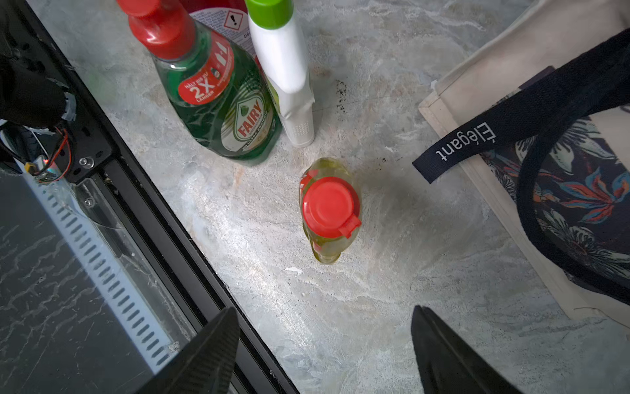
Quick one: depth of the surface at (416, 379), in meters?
0.293 m

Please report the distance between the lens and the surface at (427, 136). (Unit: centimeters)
31.8 cm

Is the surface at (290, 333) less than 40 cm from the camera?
yep

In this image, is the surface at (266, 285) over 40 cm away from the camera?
nope

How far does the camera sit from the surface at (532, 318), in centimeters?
30.1 cm

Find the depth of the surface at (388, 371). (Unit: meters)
0.293 m

